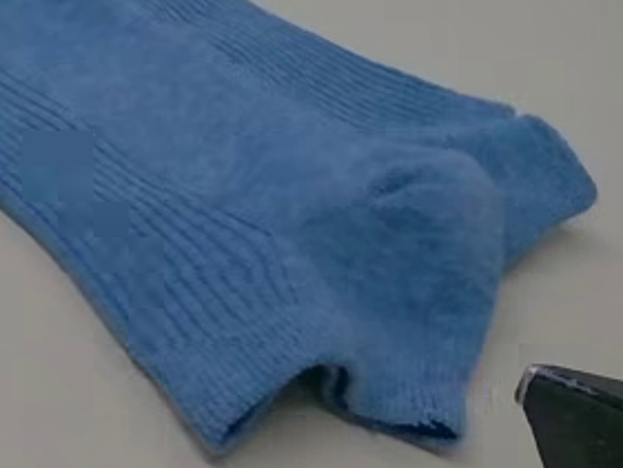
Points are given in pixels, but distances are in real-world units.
**how far away is pixel (457, 178) from pixel (369, 92)
Reply in plain English.**
I get 6.9 cm.

**Pixel (329, 196) closer than 8.9 cm to the lens?**
Nope.

**Work out how far pixel (329, 196) is from pixel (136, 451). Reply in plain English.**
Straight line: 7.0 cm.

**Is pixel (457, 178) farther from the camera than pixel (369, 92), or is it the other way around? Reply in plain English.**
That's pixel (369, 92).

